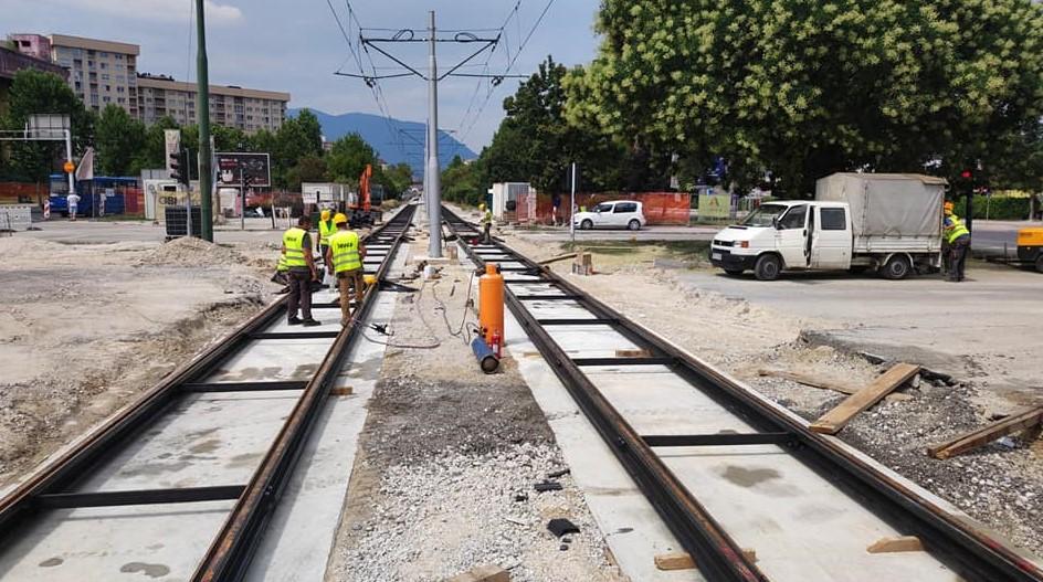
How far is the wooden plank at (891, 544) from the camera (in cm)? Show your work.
Edges: (866, 548), (923, 545)
True size ≈ 33.0 cm
Size in pixels = sqrt((923 - 866)^2 + (548 - 545)^2) = 57 px
Focal length ≈ 770 px
Depth = focal length * true size / size in pixels = 770 * 33.0 / 57 = 445.8 cm
